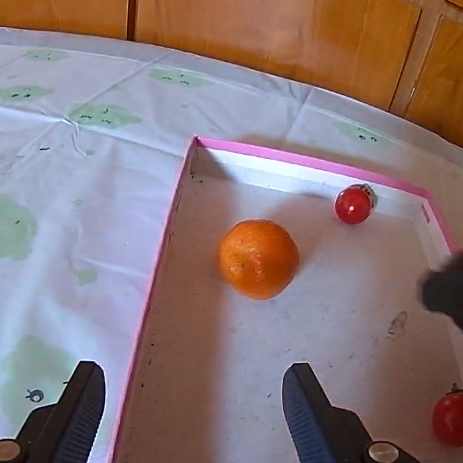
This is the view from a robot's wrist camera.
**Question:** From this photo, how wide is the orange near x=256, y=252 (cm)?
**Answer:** 4.0

